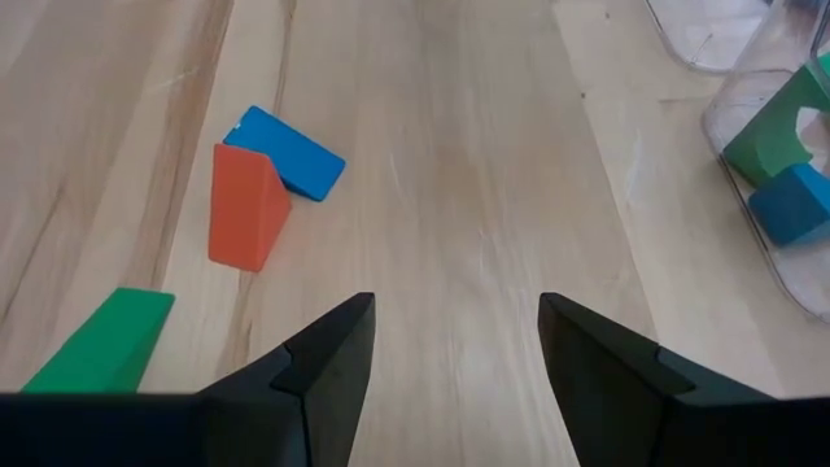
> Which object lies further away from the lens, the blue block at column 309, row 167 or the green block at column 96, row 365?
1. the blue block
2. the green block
1
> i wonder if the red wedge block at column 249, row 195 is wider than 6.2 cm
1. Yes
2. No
2
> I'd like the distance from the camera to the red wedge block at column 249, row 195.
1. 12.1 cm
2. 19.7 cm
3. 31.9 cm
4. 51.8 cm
2
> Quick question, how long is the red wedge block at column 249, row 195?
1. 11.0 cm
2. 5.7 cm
2
